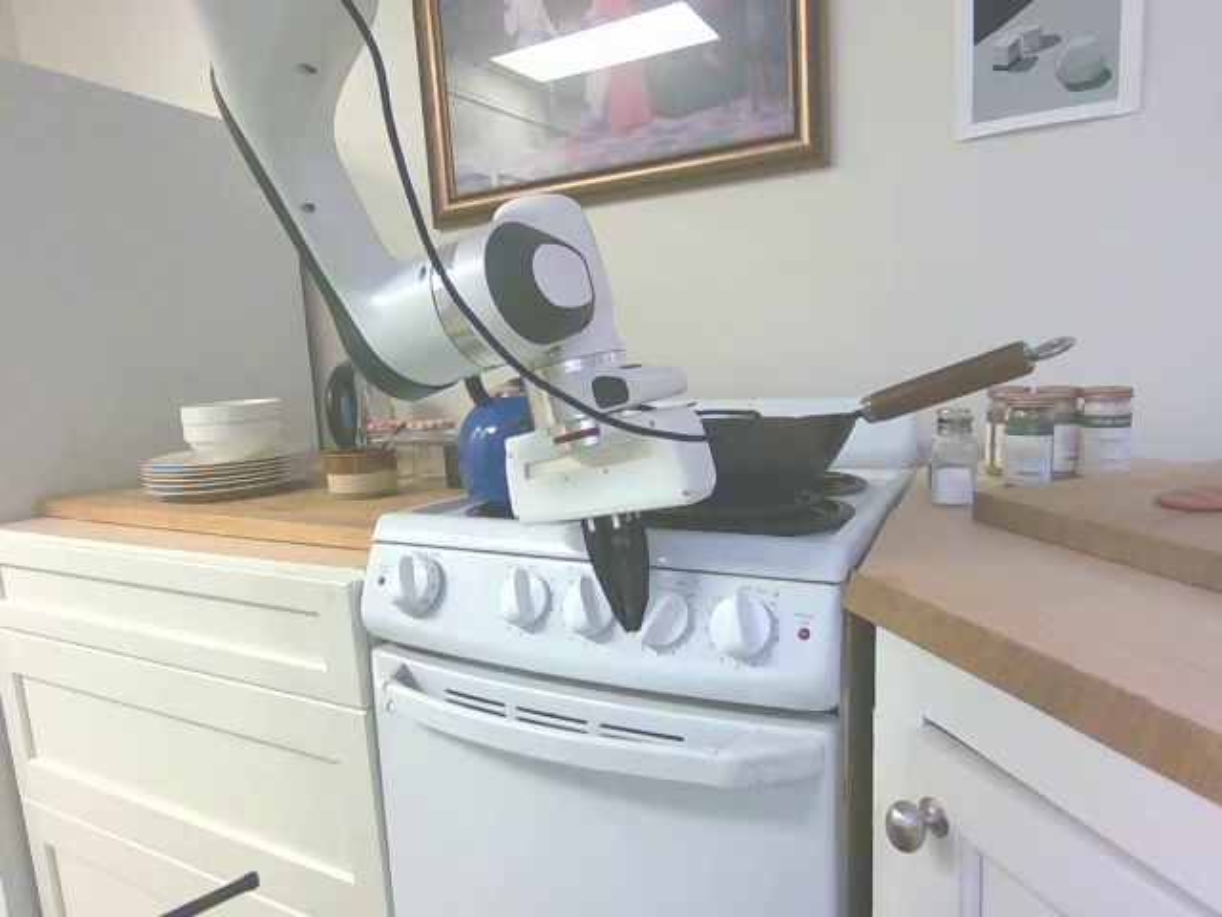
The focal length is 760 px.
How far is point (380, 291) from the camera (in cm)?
52.6
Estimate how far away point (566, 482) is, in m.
0.620
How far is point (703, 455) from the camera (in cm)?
55.8
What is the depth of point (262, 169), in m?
0.480
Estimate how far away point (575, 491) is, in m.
0.615
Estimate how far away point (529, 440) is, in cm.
64.0
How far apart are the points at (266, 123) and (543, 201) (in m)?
0.194
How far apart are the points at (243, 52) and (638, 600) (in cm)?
45.1
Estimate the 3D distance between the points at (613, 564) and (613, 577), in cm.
1.1
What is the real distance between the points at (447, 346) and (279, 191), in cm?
14.3
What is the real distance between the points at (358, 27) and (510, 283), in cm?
16.4
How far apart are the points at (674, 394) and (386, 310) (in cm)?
21.4
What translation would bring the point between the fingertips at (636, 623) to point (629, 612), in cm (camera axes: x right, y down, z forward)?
-0.7, -1.2, -1.3
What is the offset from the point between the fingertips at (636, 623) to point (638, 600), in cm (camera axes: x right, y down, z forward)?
0.1, -2.1, -1.2
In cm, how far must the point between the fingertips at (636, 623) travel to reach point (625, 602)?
2.5
